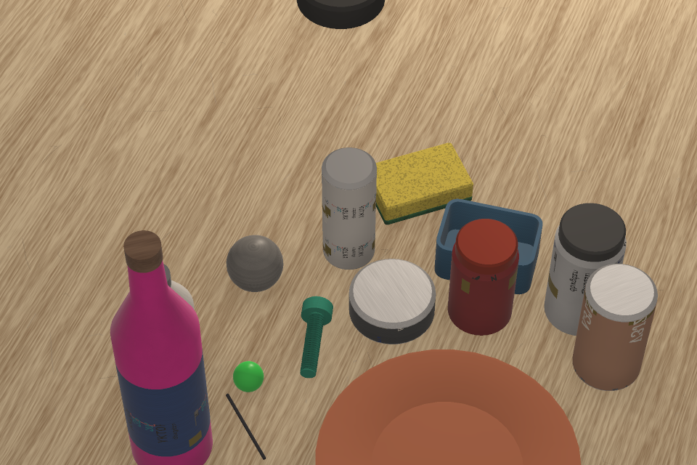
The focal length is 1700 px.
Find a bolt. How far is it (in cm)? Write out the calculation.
Position in the image: (315, 321)
Opposite edges: (307, 378), (319, 296)
Size in the image = √((319 - 307)² + (378 - 296)²) = 83 px
Physical size ≈ 8.5 cm
Depth = focal length · physical size / size in the image = 1700 · 8.5 / 83 = 174.1 cm
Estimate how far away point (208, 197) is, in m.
1.778
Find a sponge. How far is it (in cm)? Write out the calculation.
Position in the image: (420, 183)
Opposite edges: (412, 153), (429, 212)
Size in the image = √((429 - 412)² + (212 - 153)²) = 61 px
Physical size ≈ 6.7 cm
Depth = focal length · physical size / size in the image = 1700 · 6.7 / 61 = 186.7 cm
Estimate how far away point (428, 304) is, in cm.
165.0
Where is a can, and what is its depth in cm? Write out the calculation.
Position in the image: (348, 208)
Opposite edges: (322, 208), (375, 208)
Size in the image = 375 - 322 = 53 px
Physical size ≈ 5.2 cm
Depth = focal length · physical size / size in the image = 1700 · 5.2 / 53 = 166.8 cm
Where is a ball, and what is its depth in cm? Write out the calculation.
Position in the image: (254, 263)
Opposite edges: (226, 263), (282, 263)
Size in the image = 282 - 226 = 56 px
Physical size ≈ 5.5 cm
Depth = focal length · physical size / size in the image = 1700 · 5.5 / 56 = 167.0 cm
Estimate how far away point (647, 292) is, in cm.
155.1
